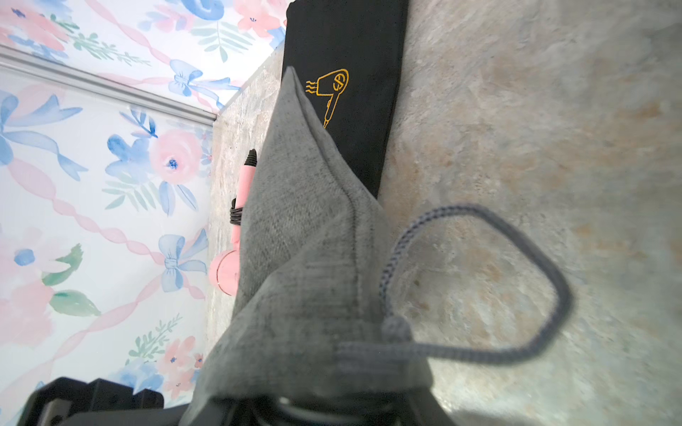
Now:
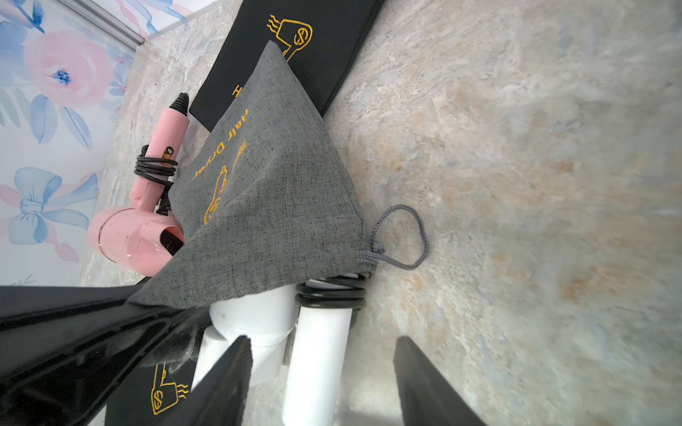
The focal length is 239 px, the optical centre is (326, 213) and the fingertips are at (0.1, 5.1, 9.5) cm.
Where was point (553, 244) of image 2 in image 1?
[653, 202]
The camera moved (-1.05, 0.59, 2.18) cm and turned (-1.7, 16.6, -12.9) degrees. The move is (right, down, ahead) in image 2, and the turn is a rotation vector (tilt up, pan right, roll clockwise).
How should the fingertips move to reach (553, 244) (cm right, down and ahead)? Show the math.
In image 1: (653, 202)
Lens distortion: small
Without the rotation = (653, 202) rotated by (1.7, -16.6, 12.9) degrees = (504, 246)
Parallax in x = 504 - 553 = -49 px
Pixels from centre = 504 - 326 = 178 px
Depth = (focal length * move right - pixels from centre * move ahead) / parallax = (239 * (-1.05) - 178 * 2.18) / (-49) = (-250.95 - 388.04) / (-49) = -638.99 / (-49) = 13.0 cm
Right of the camera = (x - centre x) * depth / focal length = (553 - 326) * 13.0 / 239 = 12.3 cm
Down from the camera = (y - centre y) * depth / focal length = (244 - 213) * 13.0 / 239 = 1.7 cm
From the fingertips = (right, down, depth) - fingertips = (12.3, 1.7, 13.0) - (0.1, 5.1, 9.5) = (12.2, -3.4, 3.5) cm
Would the fingertips close on that exact spot? no
